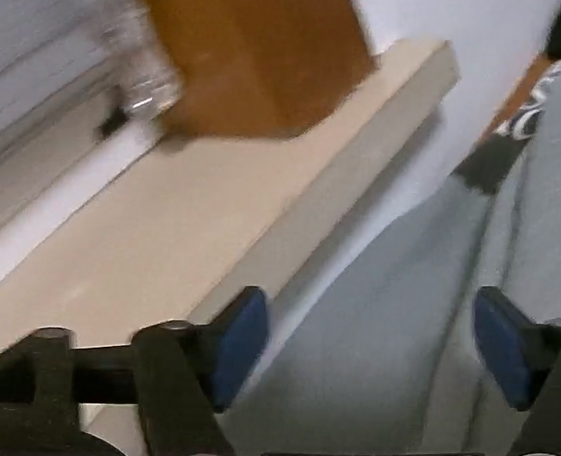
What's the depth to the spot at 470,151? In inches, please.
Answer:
15.4 in
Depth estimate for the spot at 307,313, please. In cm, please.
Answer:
29.5 cm
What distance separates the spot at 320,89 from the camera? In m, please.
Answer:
0.264 m
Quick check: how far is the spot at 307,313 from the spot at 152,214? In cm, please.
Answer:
9.4 cm
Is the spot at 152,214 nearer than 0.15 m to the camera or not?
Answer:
no
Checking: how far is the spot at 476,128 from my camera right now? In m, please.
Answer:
0.399 m
